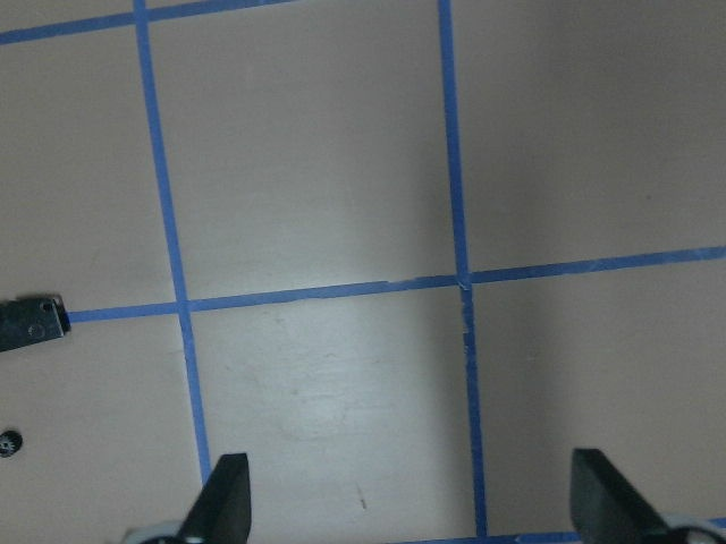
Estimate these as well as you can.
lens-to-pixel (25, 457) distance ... 48 cm
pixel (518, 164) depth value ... 42 cm
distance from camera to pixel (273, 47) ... 42 cm
